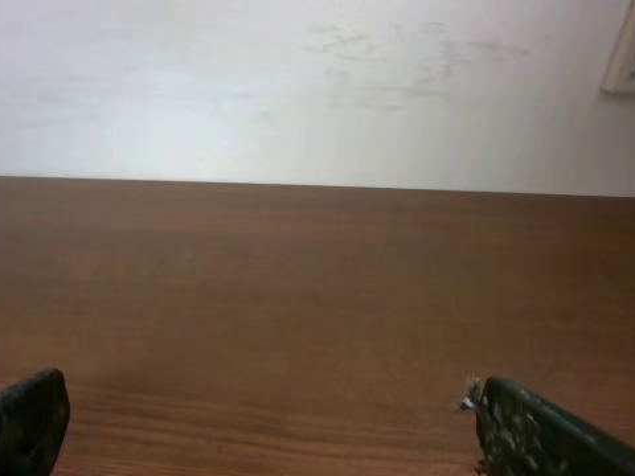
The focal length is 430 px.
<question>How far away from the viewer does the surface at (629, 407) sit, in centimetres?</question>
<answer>31.5 cm.</answer>
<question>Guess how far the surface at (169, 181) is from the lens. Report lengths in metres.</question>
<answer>0.626 m.</answer>
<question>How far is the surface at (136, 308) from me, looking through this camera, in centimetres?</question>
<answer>37.2 cm.</answer>
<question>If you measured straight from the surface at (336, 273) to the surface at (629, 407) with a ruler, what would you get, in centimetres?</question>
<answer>24.5 cm.</answer>
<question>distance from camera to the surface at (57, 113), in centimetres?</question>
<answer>58.2 cm.</answer>
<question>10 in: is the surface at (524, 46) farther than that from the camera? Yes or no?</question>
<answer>Yes.</answer>
